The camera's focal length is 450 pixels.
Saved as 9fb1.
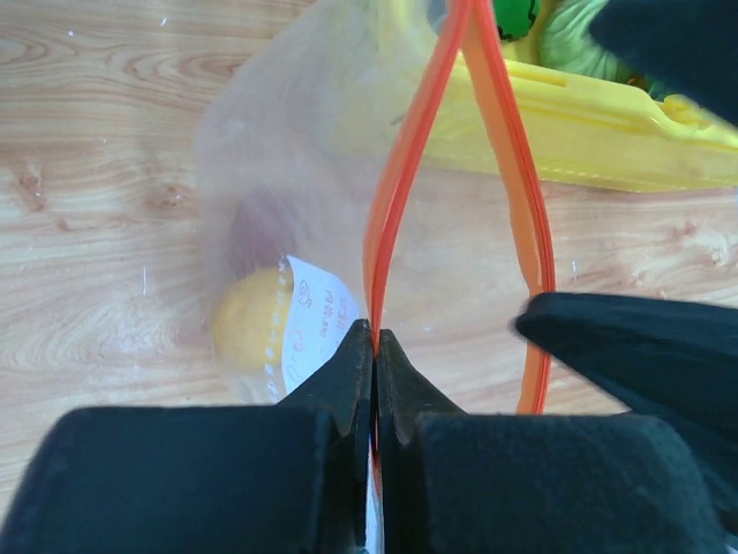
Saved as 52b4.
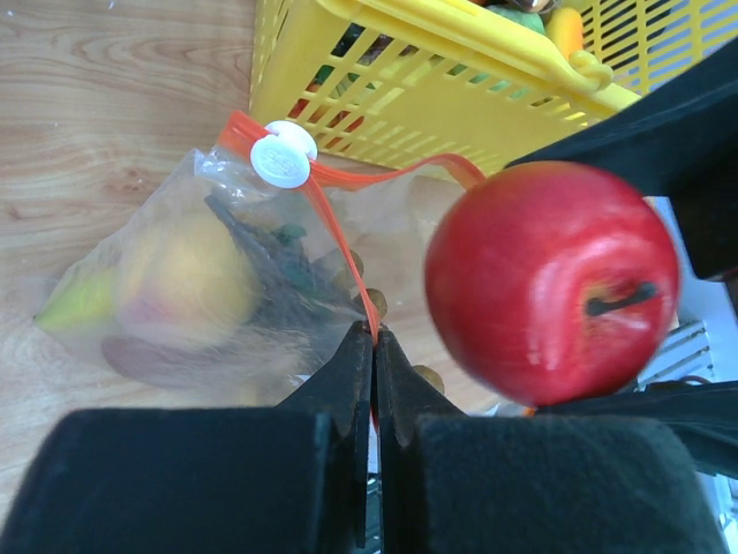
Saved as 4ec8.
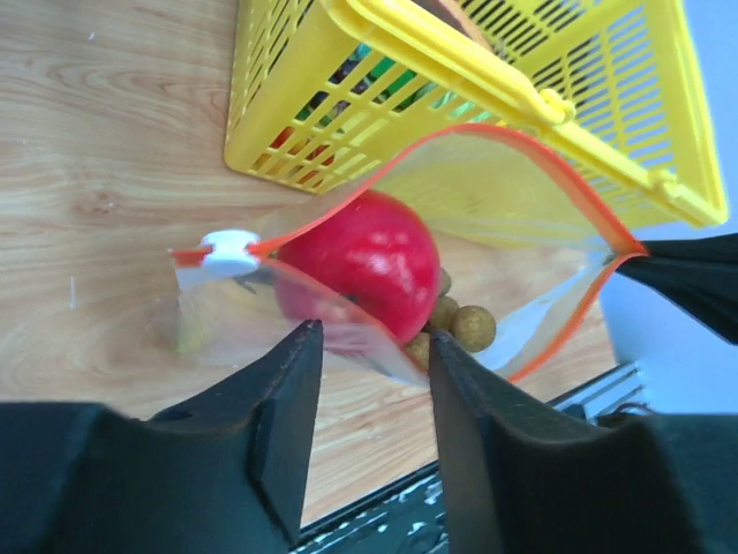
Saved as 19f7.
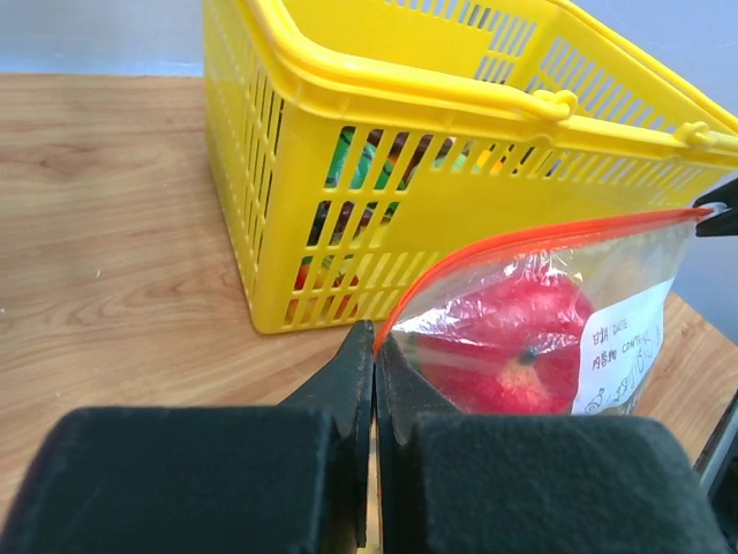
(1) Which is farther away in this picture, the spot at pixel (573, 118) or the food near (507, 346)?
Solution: The spot at pixel (573, 118).
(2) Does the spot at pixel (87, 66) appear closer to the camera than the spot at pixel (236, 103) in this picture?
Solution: No.
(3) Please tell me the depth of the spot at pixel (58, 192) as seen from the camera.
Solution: Approx. 38.9 centimeters.
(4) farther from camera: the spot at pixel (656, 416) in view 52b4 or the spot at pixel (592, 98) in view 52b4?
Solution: The spot at pixel (592, 98) in view 52b4.
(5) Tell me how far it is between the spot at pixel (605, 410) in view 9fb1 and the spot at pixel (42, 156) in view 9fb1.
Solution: Approx. 59.1 centimeters.
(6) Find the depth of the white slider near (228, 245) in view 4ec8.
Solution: Approx. 12.6 centimeters.
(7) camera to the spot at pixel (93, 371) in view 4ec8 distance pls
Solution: Approx. 30.0 centimeters.
